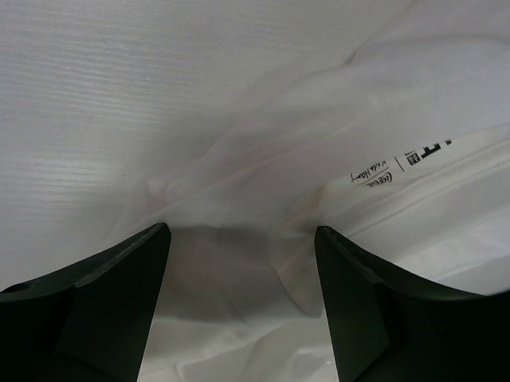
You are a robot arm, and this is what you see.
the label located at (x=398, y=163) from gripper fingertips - 8.8cm.
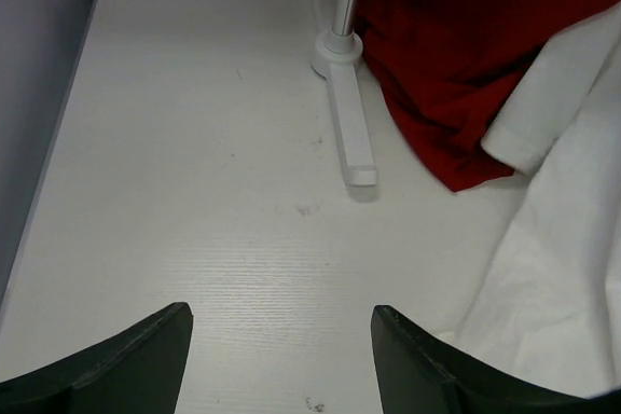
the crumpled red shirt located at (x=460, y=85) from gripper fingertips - 37.8cm.
